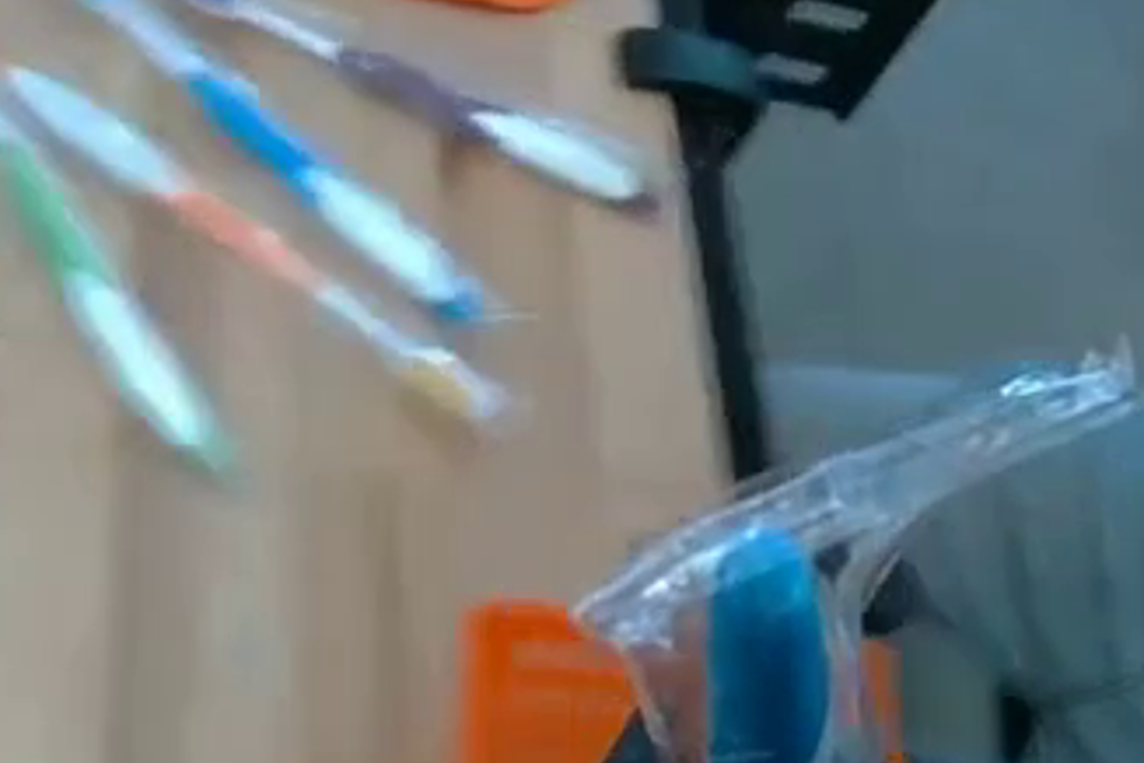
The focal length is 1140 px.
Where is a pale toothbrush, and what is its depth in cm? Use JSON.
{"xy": [89, 127], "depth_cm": 33.4}
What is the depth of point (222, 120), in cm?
35.6
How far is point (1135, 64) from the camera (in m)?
2.054
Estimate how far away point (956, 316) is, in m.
1.616
